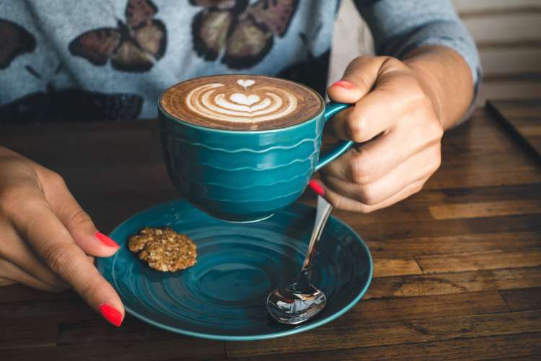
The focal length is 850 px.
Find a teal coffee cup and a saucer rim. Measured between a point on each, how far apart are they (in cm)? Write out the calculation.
Teal coffee cup: at (244, 146), depth ≈ 46.1 cm
Saucer rim: at (263, 335), depth ≈ 45.8 cm
Gap across the image ≈ 10.2 cm
Depth gap = 46.1 − 45.8 = 0.3 cm
Straight-line distance = √(gap across the image² + depth gap²) = √(10.2² + 0.3²) = 10.2 cm
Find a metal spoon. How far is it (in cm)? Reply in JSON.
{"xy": [301, 291], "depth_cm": 50.7}
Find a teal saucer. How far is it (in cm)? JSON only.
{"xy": [237, 272], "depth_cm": 53.1}
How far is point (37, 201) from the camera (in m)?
0.508
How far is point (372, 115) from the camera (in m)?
0.536
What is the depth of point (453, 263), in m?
0.558
